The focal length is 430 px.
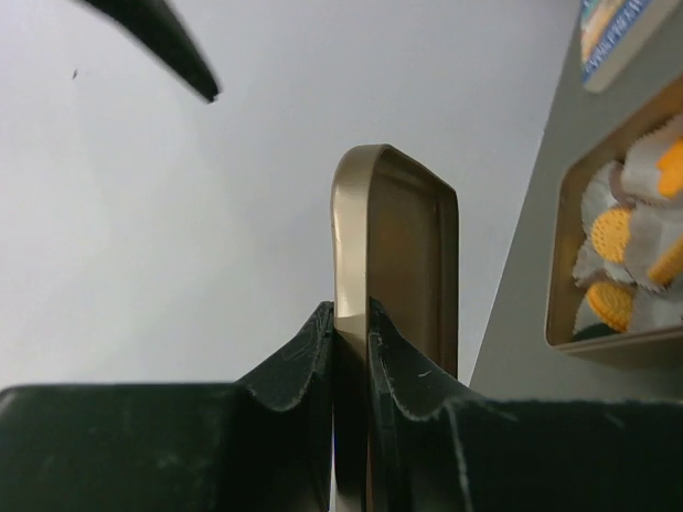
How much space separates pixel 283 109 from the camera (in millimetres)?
652

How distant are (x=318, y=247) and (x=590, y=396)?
408 millimetres

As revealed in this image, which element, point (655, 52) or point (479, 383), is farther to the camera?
point (479, 383)

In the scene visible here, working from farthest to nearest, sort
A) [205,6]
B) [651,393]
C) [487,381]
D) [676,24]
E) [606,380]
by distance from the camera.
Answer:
1. [205,6]
2. [487,381]
3. [676,24]
4. [606,380]
5. [651,393]

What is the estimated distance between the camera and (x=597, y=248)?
1.242ft

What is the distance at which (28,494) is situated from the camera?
3.0 cm

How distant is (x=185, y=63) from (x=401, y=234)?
92 millimetres

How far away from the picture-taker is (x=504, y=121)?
2.140 ft

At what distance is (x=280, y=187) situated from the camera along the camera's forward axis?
25.87 inches

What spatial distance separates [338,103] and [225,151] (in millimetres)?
186

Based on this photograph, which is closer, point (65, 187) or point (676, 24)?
point (676, 24)

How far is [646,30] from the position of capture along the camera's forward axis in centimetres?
43.4

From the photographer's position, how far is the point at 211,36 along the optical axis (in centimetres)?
64.6

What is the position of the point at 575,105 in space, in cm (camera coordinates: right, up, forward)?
(31.3, 20.2, 56.7)

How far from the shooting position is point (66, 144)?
65.2cm

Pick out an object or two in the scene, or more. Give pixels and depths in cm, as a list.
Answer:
- smooth gold lid (404, 266): 16.7 cm

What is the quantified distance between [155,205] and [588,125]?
1.991 ft

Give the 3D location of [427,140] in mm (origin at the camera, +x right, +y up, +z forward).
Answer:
(131, 176, 654)
